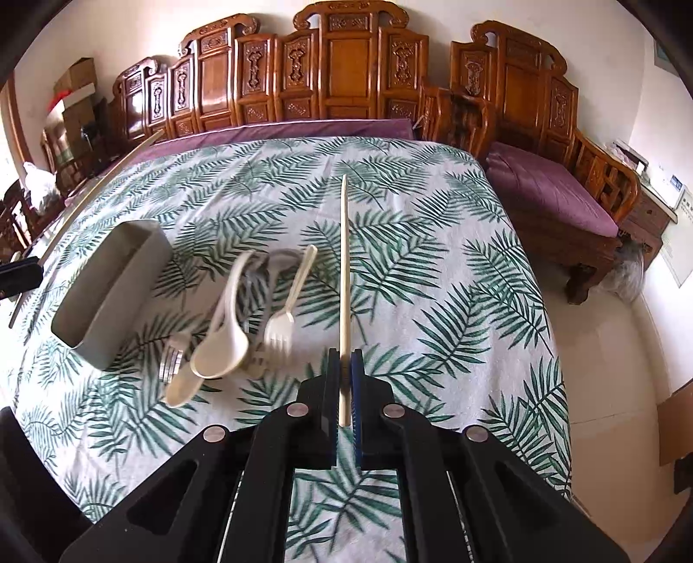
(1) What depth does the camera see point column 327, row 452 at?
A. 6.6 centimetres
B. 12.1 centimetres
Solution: A.
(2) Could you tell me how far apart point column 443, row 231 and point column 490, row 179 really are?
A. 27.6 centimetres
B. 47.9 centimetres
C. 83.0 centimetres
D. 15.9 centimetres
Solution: B.
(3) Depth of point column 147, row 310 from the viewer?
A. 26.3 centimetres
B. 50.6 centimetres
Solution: A.
